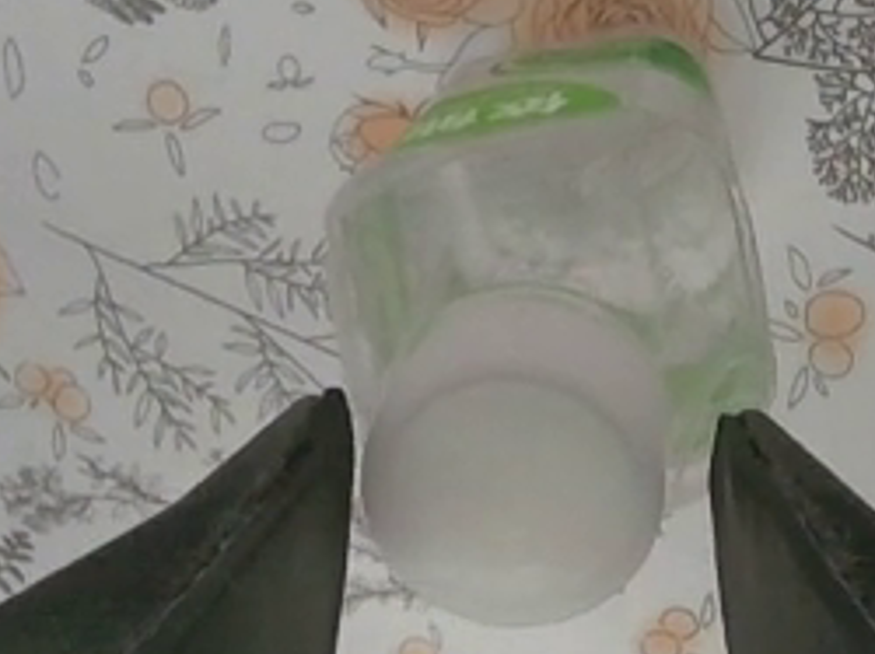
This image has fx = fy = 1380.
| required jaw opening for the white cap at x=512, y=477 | 1.2 in. |
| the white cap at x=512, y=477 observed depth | 5.5 in. |
